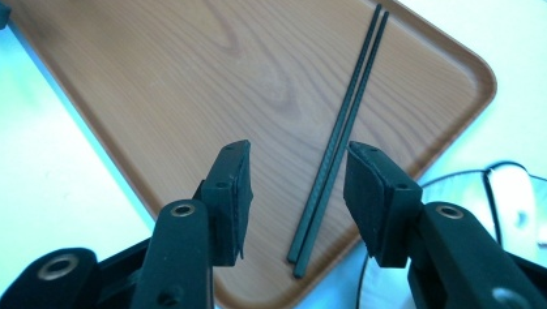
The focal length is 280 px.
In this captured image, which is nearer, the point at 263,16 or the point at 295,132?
the point at 295,132

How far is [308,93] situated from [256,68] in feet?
0.154

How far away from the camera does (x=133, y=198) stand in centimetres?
18.2

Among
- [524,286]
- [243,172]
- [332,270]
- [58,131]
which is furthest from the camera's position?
[58,131]

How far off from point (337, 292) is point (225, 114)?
139mm

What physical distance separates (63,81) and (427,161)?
0.913 feet

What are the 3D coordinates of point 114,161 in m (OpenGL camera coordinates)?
(-0.104, -0.004, -0.185)

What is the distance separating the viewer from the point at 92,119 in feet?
0.672

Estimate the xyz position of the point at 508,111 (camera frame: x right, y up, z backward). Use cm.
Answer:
(18.4, 3.4, -22.0)

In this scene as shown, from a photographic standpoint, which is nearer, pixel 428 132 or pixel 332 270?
pixel 332 270

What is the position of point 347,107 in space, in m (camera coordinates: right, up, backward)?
(0.056, 0.035, -0.213)

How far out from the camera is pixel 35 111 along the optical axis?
8.11 inches

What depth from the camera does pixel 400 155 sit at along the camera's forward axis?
19.9cm

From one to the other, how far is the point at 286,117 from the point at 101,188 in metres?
0.134

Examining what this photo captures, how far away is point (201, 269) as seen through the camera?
0.053 m

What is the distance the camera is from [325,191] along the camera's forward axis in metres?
0.186

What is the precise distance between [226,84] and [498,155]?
0.208 meters

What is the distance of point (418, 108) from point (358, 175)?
0.155 metres

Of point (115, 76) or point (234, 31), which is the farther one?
point (234, 31)

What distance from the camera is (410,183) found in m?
0.075

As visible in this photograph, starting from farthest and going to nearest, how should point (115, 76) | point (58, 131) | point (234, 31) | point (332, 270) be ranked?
point (234, 31), point (115, 76), point (58, 131), point (332, 270)

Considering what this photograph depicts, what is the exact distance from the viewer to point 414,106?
0.216 meters

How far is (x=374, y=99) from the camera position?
21.8 centimetres
